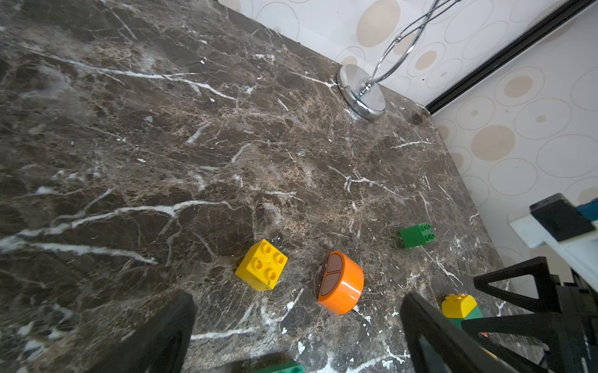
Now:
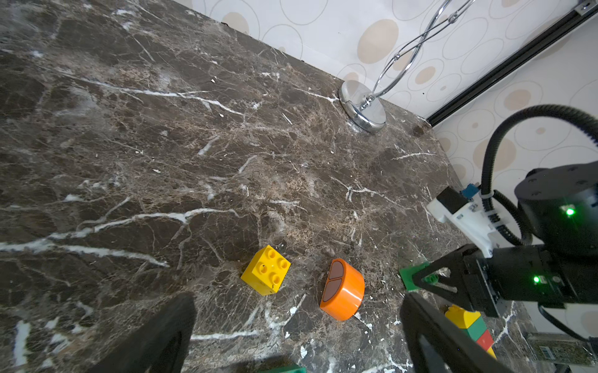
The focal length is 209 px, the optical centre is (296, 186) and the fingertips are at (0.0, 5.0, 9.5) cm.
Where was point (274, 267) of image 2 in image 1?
[270, 262]
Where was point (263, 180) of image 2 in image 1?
[258, 170]
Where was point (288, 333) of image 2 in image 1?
[286, 328]
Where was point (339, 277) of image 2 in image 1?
[338, 270]
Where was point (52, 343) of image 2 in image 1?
[27, 350]
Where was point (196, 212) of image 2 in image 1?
[185, 205]
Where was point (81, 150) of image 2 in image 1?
[54, 137]
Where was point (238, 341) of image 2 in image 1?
[233, 340]
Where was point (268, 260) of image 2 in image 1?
[264, 255]
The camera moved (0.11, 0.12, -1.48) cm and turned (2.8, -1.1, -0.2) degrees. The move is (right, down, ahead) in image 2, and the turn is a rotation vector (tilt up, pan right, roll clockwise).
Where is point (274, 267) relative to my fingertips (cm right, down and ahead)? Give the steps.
Same point in image 1: (270, 262)
Lens distortion: small
Corrected for the turn = (270, 262) rotated by (-2.8, 1.1, 0.2) degrees = (273, 274)
Shift in y = 274 − 267 = 7 px, too small to triangulate
Depth ≈ 21.0 cm
Right of the camera ≈ -2.2 cm
Down from the camera ≈ 7.6 cm
From the fingertips = (right, down, depth) − fingertips = (-2.2, 7.6, 21.0) − (0.0, 5.0, 9.5) = (-2.2, 2.6, 11.5) cm
If I closed now, would that point be between the fingertips? no
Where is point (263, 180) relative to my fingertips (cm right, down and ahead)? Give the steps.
Same point in image 1: (258, 170)
Lens distortion: small
Corrected for the turn = (258, 170) rotated by (-2.8, 1.1, 0.2) degrees = (262, 180)
Shift in x = 262 − 263 = -1 px, too small to triangulate
Depth ≈ 29.5 cm
Right of the camera = (x − centre x) × depth / focal length = (263 − 296) × 29.5 / 209 = -4.7 cm
Down from the camera = (y − centre y) × depth / focal length = (180 − 186) × 29.5 / 209 = -0.8 cm
From the fingertips = (right, down, depth) − fingertips = (-4.7, -0.8, 29.5) − (0.0, 5.0, 9.5) = (-4.7, -5.8, 20.0) cm
If I closed now, would that point be between the fingertips? no
